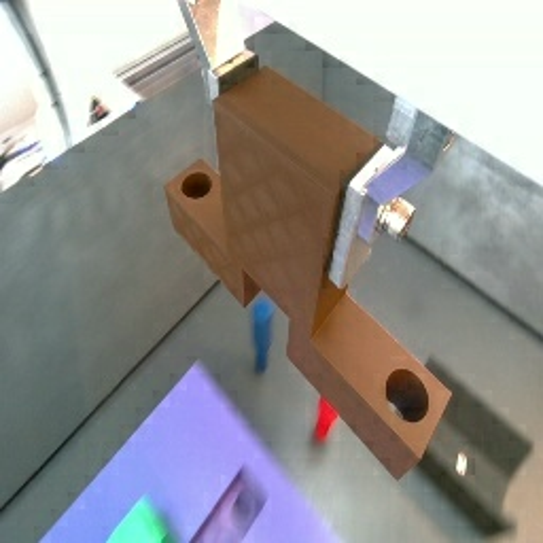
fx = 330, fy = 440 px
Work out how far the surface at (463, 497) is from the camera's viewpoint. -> The z-distance from the camera to the surface at (463, 497) is 33.3 cm.
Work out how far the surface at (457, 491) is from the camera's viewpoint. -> The z-distance from the camera to the surface at (457, 491) is 33.5 cm.
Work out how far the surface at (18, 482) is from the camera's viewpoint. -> The z-distance from the camera to the surface at (18, 482) is 35.5 cm.
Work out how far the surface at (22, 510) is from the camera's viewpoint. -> The z-distance from the camera to the surface at (22, 510) is 35.2 cm.
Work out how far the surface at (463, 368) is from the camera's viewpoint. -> The z-distance from the camera to the surface at (463, 368) is 43.1 cm.
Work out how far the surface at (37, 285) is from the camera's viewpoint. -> The z-distance from the camera to the surface at (37, 285) is 36.0 cm.
